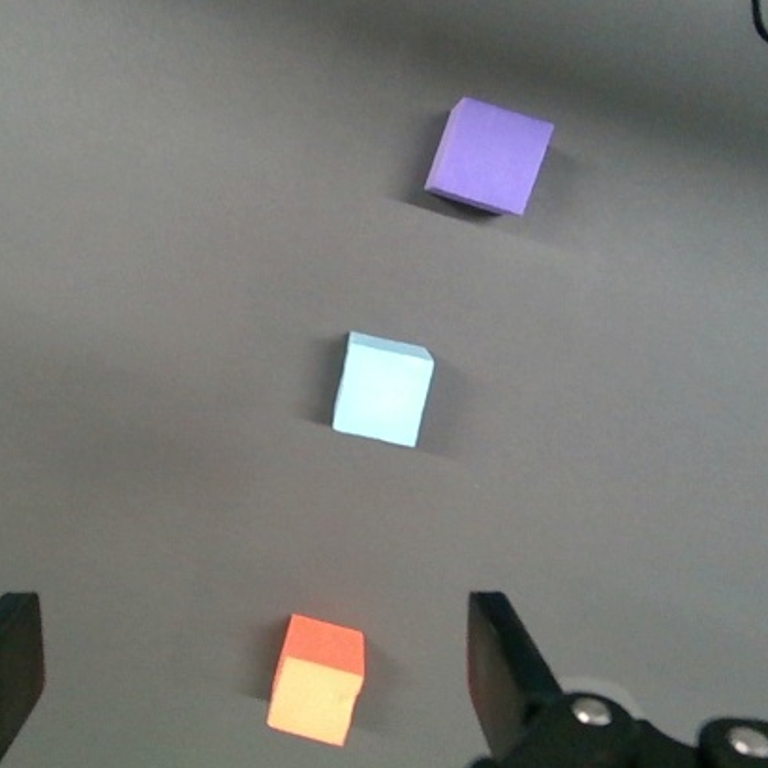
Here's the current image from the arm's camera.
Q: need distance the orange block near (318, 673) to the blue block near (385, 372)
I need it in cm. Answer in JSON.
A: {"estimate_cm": 23.7}
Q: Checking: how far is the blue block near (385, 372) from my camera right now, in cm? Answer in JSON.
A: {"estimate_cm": 49.9}
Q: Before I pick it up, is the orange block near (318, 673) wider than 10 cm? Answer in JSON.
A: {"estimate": false}
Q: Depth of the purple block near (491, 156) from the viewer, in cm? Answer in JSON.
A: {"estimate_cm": 46.7}
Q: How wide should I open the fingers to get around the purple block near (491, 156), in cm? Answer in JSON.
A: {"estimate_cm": 6.4}
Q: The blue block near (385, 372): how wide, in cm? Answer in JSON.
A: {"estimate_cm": 5.9}
